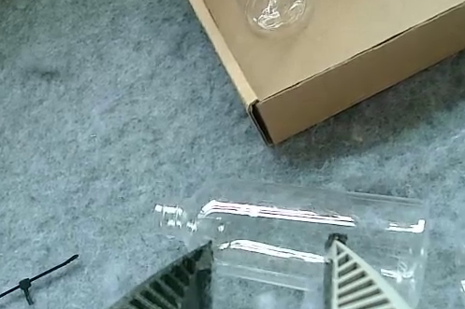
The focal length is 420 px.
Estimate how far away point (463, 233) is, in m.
0.173
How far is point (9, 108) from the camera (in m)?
0.277
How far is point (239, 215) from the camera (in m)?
0.204
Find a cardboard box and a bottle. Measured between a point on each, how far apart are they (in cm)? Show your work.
Cardboard box: at (383, 26), depth ≈ 21.1 cm
Bottle: at (268, 230), depth ≈ 19.8 cm
Difference in the image plane ≈ 11.6 cm
Depth difference = 21.1 - 19.8 = 1.3 cm
Straight-line distance = sqrt(difference in the image plane^2 + depth difference^2) = sqrt(11.6^2 + 1.3^2) = 11.7 cm
